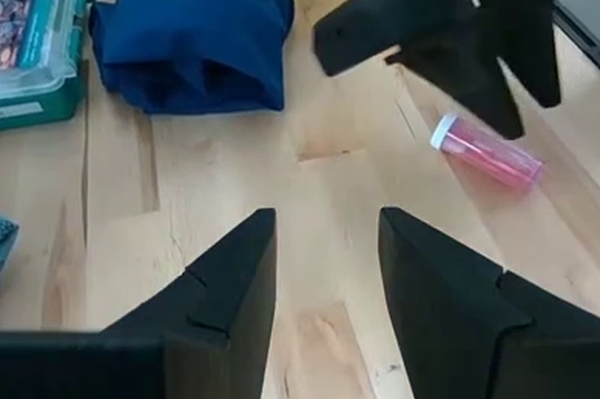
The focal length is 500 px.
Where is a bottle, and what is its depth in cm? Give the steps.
Position in the image: (460, 139)
Edge pixels: (437, 128), (537, 177)
Apparent size = sqrt((537 - 437)^2 + (177 - 128)^2) = 111 px
Actual size ≈ 6.2 cm
Depth = focal length * actual size / apparent size = 500 * 6.2 / 111 = 27.9 cm
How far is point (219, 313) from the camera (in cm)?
6.2
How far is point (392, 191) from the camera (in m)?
0.30
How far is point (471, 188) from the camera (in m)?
0.30
